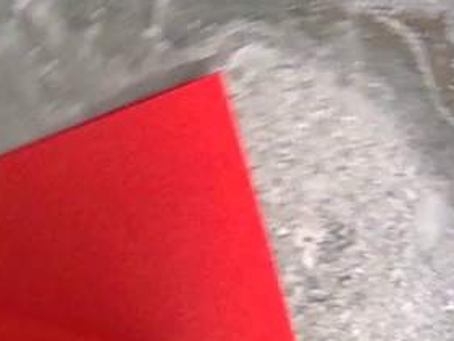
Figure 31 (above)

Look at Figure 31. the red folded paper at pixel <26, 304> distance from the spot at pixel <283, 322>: 4.4 centimeters
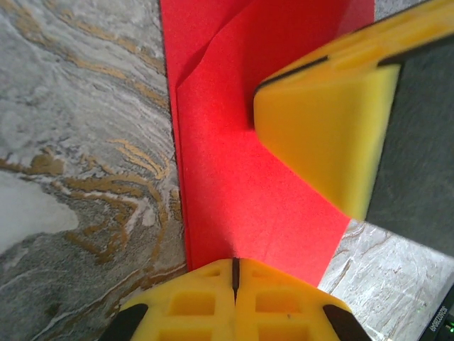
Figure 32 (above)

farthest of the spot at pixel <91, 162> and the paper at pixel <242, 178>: the paper at pixel <242, 178>
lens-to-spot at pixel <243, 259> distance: 8.8 centimeters
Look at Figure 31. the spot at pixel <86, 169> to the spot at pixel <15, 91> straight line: 1.2 centimeters
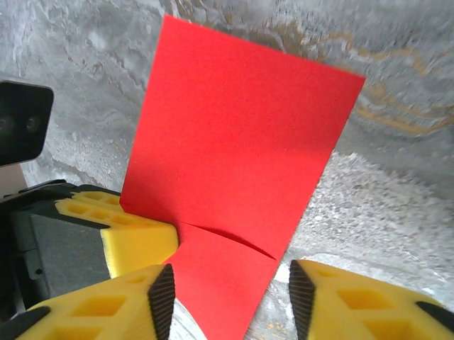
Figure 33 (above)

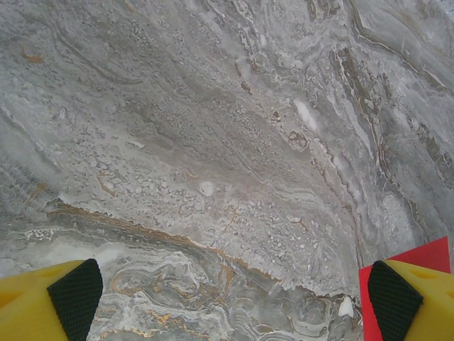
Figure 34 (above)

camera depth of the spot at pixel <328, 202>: 25.0 centimeters
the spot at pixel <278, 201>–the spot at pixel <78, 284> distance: 16.2 centimeters
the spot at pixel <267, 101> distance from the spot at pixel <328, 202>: 10.7 centimeters
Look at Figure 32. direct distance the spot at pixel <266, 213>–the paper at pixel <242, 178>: 1.9 centimeters
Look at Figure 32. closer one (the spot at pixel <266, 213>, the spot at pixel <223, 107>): the spot at pixel <223, 107>
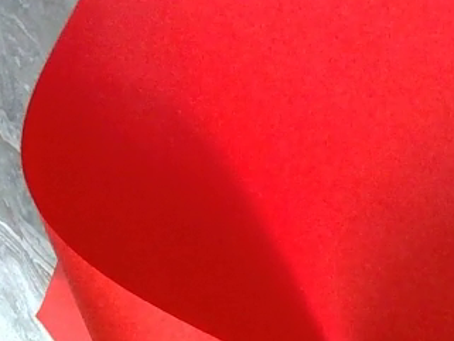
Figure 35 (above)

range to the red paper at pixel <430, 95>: 6.6 centimeters
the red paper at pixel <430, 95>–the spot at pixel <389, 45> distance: 0.8 centimeters
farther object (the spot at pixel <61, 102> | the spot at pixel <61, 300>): the spot at pixel <61, 300>
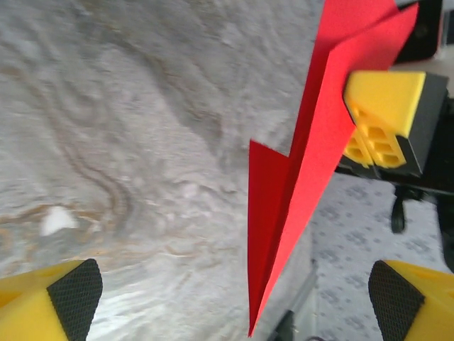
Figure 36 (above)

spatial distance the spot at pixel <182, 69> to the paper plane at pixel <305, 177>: 19.9 centimeters
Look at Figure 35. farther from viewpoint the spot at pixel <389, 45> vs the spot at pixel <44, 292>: the spot at pixel <44, 292>
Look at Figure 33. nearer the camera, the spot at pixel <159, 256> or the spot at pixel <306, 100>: the spot at pixel <306, 100>
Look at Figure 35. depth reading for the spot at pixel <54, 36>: 13.7 centimeters
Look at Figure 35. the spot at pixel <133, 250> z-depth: 12.8 centimeters
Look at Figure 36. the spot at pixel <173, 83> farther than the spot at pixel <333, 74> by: 13.4 centimeters
